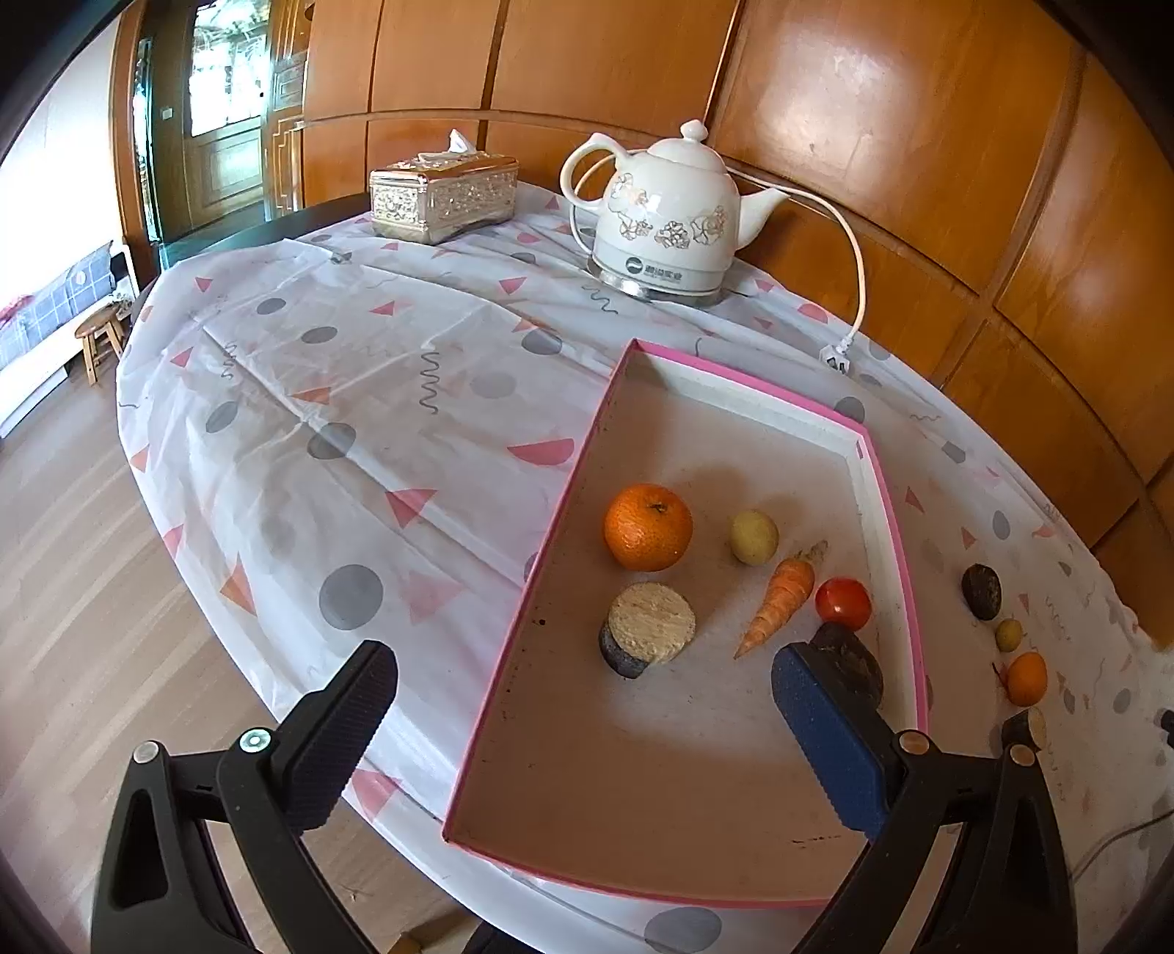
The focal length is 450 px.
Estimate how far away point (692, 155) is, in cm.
32.4
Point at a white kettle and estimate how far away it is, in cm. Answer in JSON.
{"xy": [674, 216], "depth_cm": 34.7}
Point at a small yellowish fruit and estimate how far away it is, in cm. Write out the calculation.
Position in the image: (752, 531)
Opposite edges: (754, 510), (754, 565)
Size in the image = 565 - 510 = 55 px
True size ≈ 2.7 cm
Depth = focal length · true size / size in the image = 450 · 2.7 / 55 = 22.1 cm
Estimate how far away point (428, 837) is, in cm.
13.7
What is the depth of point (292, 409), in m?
0.24
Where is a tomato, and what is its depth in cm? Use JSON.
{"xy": [841, 601], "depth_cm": 18.9}
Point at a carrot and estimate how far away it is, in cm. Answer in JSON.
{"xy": [792, 581], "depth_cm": 19.6}
